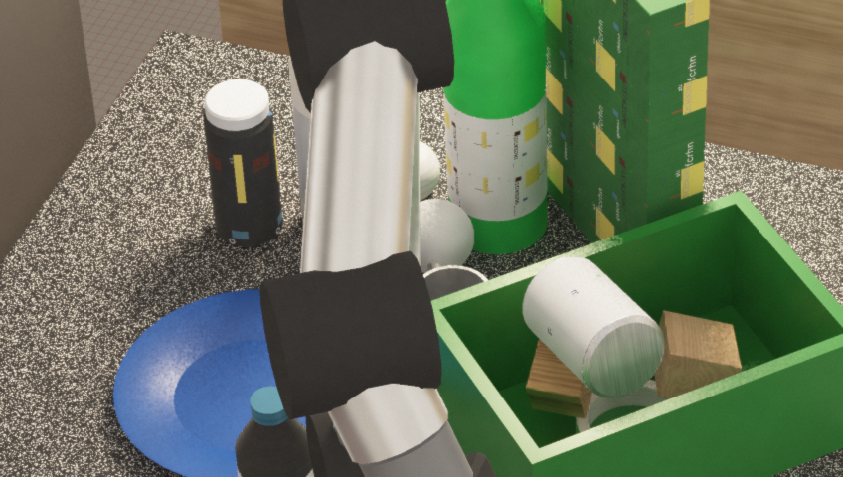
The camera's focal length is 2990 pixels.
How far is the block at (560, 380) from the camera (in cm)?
243.3
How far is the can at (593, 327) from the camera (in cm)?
244.6
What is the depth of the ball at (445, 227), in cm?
258.2
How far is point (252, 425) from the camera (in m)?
2.299
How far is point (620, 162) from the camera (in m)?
2.526
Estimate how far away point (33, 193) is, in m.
2.932
